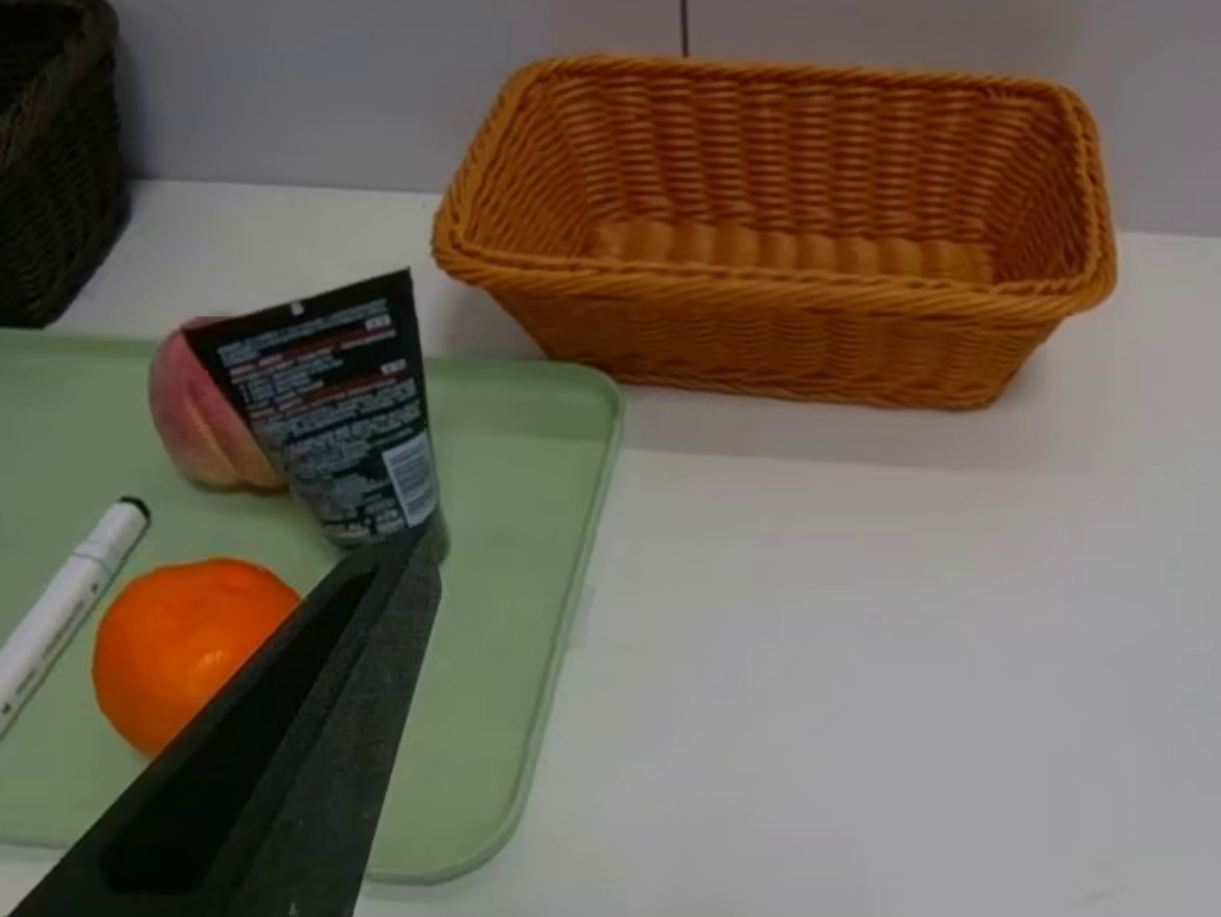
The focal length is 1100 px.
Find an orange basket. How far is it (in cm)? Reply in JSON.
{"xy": [812, 234], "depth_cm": 60.3}
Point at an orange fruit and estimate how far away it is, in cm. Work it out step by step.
Location: (197, 614)
Edges: (104, 712), (242, 562)
Size in pixels = √((242 - 104)² + (712 - 562)²) = 204 px
Real size ≈ 6.5 cm
Depth = focal length · real size / size in pixels = 1100 · 6.5 / 204 = 35.0 cm
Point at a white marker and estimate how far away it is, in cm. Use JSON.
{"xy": [0, 691], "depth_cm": 40.6}
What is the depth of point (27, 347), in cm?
54.4
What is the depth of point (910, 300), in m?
0.44
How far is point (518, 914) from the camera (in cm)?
36.7
